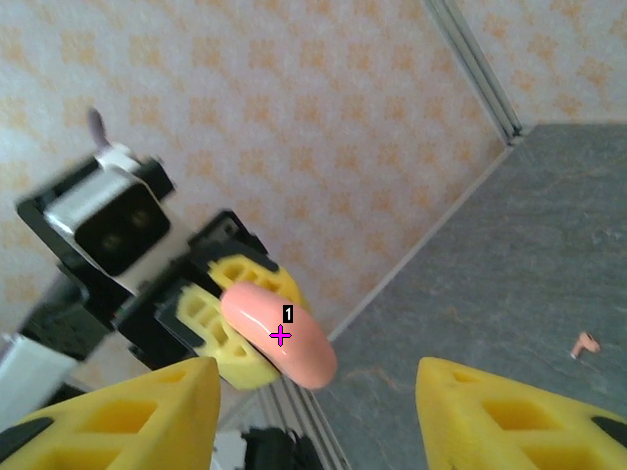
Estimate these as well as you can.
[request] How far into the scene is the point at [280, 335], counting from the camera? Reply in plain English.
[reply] The camera sees the point at [280, 335] at a depth of 14.6 cm.
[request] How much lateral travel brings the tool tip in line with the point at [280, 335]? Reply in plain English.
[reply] The lateral shift required before the jaws line up with the point at [280, 335] is 1.4 cm left.
